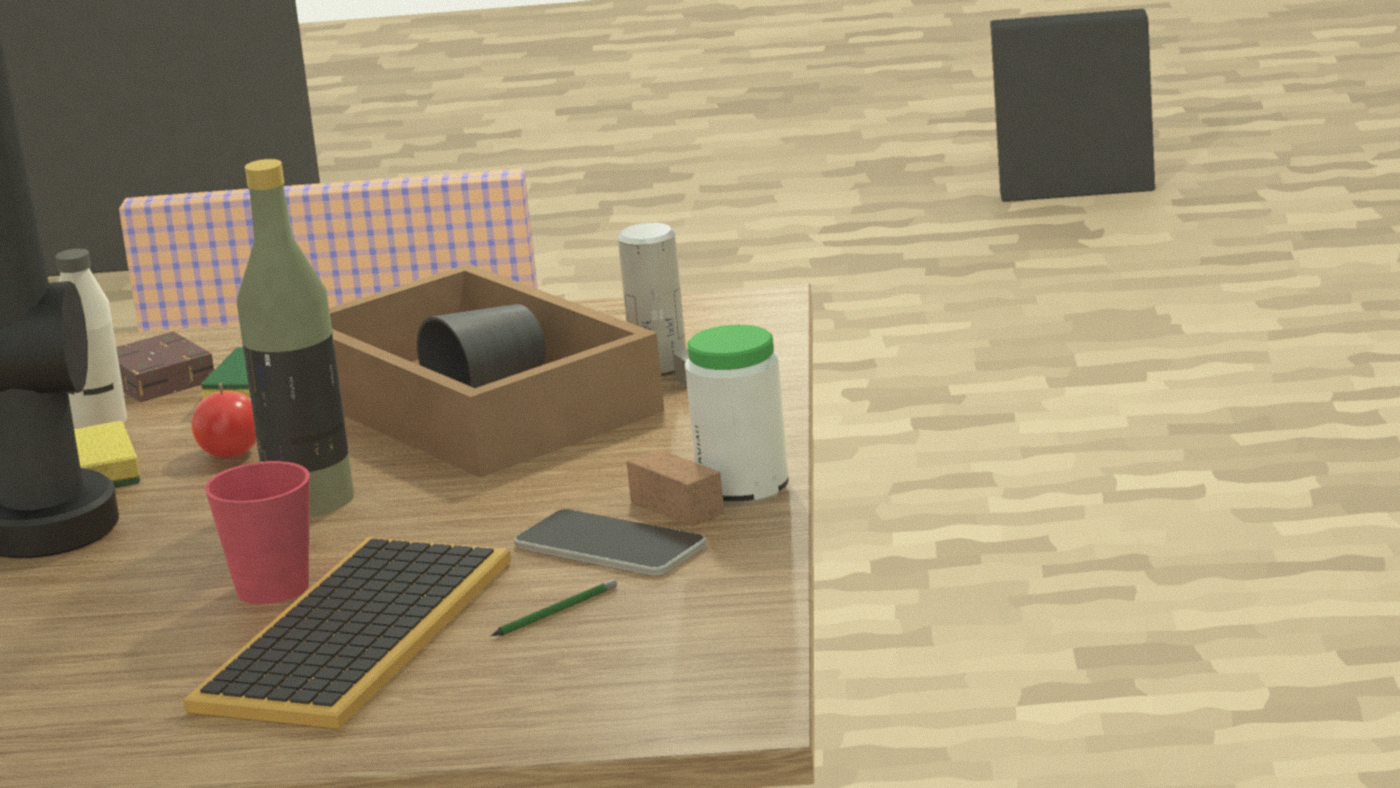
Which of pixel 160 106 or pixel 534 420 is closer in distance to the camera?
pixel 534 420

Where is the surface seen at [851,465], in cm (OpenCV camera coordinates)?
(21.8, 10.3, 477.3)

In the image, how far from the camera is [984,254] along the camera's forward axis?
5588 mm

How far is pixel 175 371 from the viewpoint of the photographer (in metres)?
3.13

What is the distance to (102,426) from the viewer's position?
9.807 feet

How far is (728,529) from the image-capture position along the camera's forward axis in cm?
271.4

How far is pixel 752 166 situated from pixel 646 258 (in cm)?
317.3

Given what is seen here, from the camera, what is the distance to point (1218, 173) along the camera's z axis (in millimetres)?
5887

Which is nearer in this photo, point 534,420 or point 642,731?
point 642,731

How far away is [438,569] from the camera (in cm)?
264.7

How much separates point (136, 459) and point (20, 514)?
0.16 m

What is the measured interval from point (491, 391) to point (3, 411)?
0.41 m

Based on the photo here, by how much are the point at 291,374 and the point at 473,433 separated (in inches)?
6.88

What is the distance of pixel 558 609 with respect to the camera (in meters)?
2.59

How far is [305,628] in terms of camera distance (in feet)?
8.41

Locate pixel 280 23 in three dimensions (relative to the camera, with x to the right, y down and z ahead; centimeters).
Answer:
(-72.4, -63.9, 573.5)

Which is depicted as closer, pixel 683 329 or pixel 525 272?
pixel 683 329
